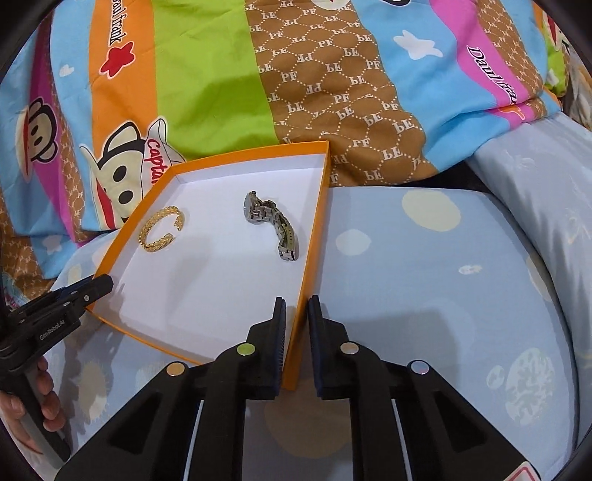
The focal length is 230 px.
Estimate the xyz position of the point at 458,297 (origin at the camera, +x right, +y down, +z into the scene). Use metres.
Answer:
(0.100, 0.030, 0.114)

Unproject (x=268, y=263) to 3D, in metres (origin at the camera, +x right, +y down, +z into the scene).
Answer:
(-0.021, 0.010, 0.164)

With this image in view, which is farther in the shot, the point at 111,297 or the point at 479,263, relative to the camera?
the point at 111,297

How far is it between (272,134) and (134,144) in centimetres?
21.0

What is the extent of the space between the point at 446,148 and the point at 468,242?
3.78 inches

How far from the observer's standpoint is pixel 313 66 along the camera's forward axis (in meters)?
0.193

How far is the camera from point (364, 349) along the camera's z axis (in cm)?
7.5

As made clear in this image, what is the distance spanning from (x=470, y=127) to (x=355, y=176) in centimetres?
13.9

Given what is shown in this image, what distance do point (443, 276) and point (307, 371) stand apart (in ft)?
0.334

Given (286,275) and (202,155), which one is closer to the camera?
(286,275)

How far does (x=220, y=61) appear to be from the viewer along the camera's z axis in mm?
194

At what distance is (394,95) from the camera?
0.596ft

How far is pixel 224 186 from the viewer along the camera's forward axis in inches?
9.56

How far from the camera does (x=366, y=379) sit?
0.061m

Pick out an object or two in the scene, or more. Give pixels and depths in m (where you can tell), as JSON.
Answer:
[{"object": "bright striped quilt", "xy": [315, 74], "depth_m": 0.197}, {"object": "silver wristwatch", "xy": [273, 219], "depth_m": 0.183}, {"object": "gold braided bangle", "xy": [161, 228]}, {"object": "pale blue pillow", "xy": [426, 259], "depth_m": 0.137}]

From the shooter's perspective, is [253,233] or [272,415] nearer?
[272,415]

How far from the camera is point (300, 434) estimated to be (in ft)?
0.290

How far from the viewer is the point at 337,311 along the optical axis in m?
0.129
